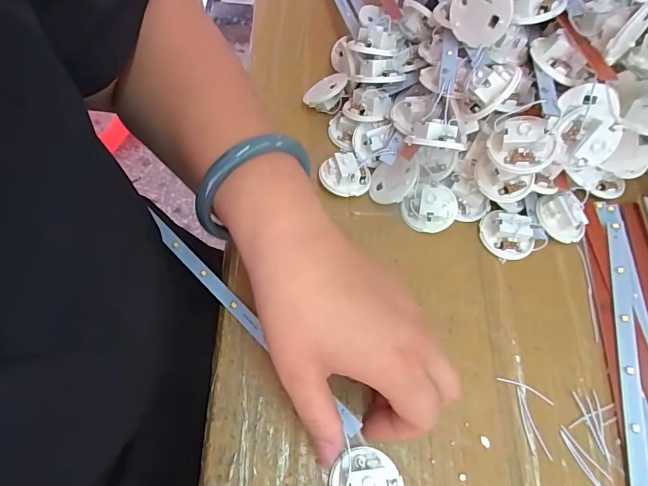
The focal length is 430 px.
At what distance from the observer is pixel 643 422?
0.870 feet

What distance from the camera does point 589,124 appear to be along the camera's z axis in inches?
10.41

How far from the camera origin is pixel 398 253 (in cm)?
30.3

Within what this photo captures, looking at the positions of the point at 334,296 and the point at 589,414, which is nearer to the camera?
the point at 334,296

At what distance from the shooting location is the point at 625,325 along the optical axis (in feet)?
0.95

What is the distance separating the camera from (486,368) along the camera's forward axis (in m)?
0.28

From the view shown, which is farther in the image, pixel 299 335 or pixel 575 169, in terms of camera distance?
pixel 575 169

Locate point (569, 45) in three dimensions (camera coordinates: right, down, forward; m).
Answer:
(0.142, -0.115, 0.263)

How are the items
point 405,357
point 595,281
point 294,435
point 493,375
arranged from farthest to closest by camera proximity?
point 595,281
point 493,375
point 294,435
point 405,357

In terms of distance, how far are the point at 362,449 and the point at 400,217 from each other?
6.18 inches

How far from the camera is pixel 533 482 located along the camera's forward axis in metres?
0.25

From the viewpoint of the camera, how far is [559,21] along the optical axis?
0.896ft

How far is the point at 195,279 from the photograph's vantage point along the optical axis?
0.29 meters

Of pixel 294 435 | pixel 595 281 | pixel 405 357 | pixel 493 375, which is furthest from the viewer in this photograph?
pixel 595 281

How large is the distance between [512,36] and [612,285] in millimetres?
176

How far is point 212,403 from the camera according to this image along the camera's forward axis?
25.0 centimetres

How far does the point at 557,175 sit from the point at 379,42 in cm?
15.4

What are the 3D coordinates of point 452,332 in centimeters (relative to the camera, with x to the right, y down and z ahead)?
(8.2, 5.8, 28.3)

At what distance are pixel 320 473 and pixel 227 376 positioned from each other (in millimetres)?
77

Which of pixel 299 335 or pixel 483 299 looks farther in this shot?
pixel 483 299

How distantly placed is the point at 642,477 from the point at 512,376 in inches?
3.19

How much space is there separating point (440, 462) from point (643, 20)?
0.867 feet

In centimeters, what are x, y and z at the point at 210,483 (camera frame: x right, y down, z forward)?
(-6.3, 13.3, 23.2)
